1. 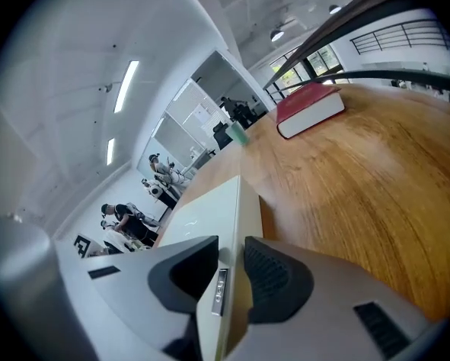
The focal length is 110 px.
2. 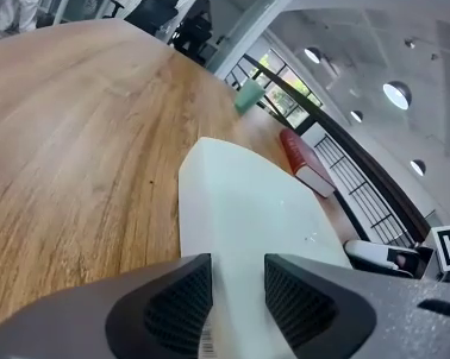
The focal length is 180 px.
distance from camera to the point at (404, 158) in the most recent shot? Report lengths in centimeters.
390.1 centimeters
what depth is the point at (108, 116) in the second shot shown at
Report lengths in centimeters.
19.9 centimeters
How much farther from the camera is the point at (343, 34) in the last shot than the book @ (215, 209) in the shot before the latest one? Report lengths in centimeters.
290.0 centimeters
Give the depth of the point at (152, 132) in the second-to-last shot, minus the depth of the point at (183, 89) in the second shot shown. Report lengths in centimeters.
271.8 centimeters
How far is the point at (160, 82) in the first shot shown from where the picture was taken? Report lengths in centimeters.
216.0 centimeters
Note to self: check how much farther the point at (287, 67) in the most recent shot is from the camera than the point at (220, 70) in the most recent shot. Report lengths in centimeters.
248.3 centimeters
